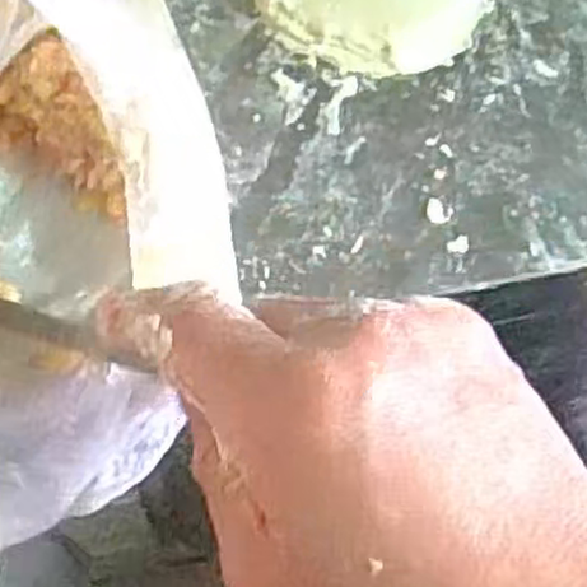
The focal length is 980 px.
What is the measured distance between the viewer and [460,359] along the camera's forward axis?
0.766 feet

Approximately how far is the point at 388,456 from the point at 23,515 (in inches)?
5.72

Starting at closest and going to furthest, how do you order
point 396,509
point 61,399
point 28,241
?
point 396,509
point 61,399
point 28,241

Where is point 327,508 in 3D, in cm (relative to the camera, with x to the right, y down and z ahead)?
(0.7, 4.6, 21.0)

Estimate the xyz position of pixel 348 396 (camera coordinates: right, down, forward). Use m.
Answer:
(0.012, 0.022, 0.209)

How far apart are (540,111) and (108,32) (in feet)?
0.525

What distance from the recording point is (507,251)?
0.335m

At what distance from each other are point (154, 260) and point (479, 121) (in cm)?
13.2

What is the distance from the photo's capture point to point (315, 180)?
0.343 meters

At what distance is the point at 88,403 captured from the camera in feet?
0.983

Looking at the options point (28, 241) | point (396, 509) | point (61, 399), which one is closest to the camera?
point (396, 509)

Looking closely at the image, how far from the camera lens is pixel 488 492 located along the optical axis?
218 mm

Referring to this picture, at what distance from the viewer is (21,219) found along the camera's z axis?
0.327 metres

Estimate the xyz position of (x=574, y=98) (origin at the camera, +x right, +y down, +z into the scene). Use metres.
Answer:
(0.103, -0.071, 0.362)

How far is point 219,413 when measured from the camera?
0.223 meters

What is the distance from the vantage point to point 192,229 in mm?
312

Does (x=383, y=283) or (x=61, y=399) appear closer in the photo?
(x=61, y=399)

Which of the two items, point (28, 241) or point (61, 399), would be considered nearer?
point (61, 399)

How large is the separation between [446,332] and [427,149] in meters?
0.129

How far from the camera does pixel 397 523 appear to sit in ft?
0.681

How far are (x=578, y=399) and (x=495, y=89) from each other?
297 mm
